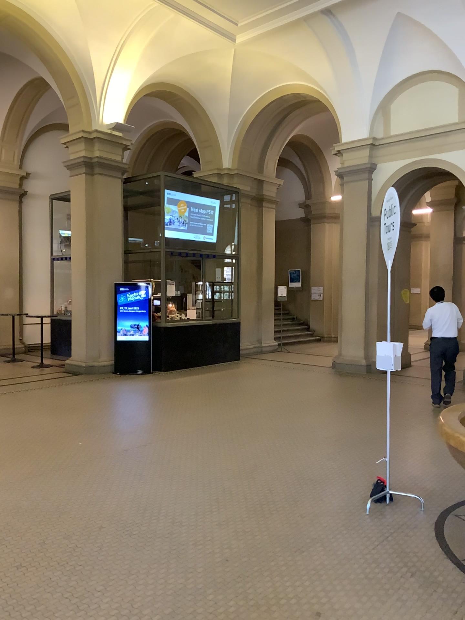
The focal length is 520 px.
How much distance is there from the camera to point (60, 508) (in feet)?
12.6

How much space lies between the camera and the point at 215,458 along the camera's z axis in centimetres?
499

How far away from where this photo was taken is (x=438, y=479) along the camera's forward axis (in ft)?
14.6

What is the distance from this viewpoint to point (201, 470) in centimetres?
468

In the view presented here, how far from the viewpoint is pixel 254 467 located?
4.73m

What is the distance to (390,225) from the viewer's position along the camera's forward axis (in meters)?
4.17

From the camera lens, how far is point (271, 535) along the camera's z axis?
137 inches

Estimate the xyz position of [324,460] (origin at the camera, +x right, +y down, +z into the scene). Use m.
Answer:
(0.88, 1.49, 4.88)

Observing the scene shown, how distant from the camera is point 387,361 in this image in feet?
13.0

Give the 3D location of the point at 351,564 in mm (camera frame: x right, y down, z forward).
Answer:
(725, 1582, 3121)

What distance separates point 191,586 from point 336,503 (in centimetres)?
149

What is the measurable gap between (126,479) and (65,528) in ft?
3.00

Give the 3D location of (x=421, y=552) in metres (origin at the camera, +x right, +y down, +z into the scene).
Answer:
(1.21, 1.58, 3.27)

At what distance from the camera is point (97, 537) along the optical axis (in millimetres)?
3430
